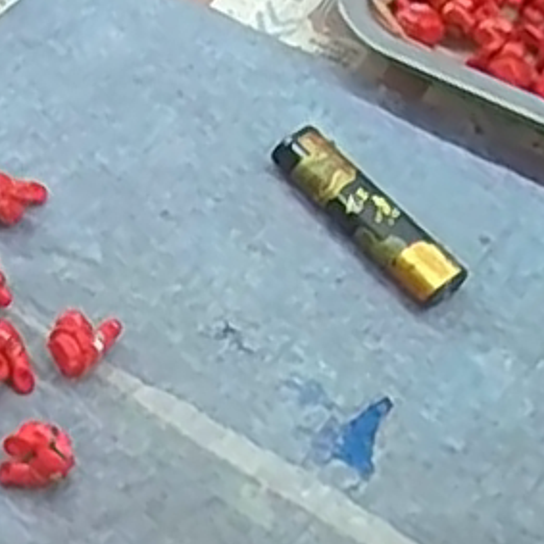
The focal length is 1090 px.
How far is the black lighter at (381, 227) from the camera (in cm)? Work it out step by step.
Endpoints: (284, 138), (449, 295)
Physical size ≈ 8.0 cm
Apparent size = √((449 − 284)² + (295 − 138)²) = 228 px
Depth = focal length × physical size ÷ apparent size = 1090 × 8.0 ÷ 228 = 38.2 cm
